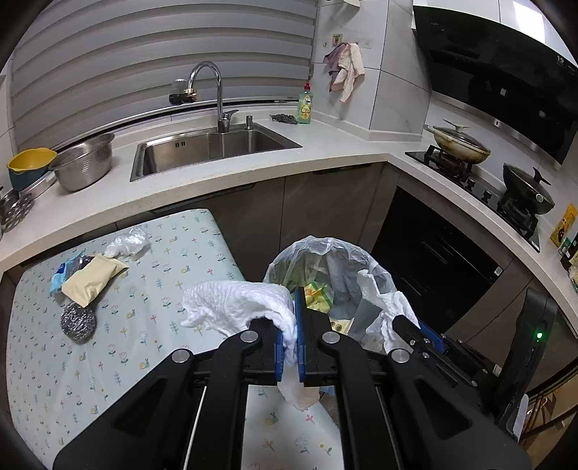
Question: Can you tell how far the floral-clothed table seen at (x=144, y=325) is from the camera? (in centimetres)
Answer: The depth is 28.3 cm.

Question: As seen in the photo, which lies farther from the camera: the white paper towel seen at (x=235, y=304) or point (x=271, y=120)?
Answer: Point (x=271, y=120) is the farther one.

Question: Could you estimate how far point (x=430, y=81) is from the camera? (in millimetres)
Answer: Close to 897 mm.

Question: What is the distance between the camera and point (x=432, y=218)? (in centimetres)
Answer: It's 77.5 cm away.

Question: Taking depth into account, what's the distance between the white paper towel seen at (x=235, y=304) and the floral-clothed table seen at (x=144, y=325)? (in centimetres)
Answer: It comes to 28.6 cm.

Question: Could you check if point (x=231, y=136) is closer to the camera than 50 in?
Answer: Yes.

